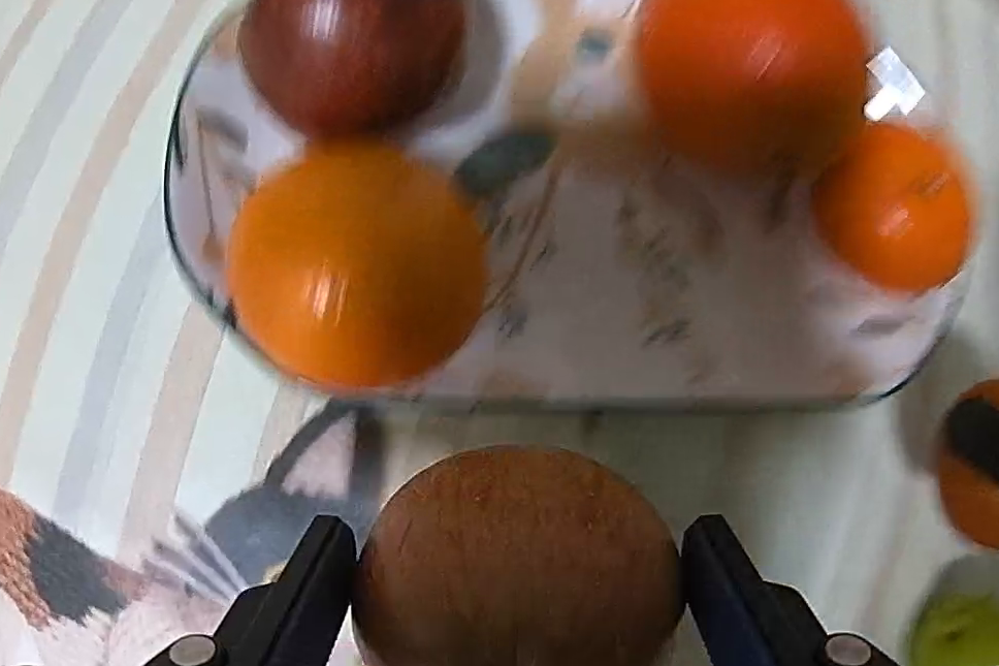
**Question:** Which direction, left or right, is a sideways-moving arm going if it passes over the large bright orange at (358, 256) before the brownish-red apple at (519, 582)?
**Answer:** right

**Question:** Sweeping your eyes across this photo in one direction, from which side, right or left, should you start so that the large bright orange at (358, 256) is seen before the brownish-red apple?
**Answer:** left

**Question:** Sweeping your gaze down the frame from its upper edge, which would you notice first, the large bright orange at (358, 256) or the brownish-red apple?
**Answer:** the large bright orange

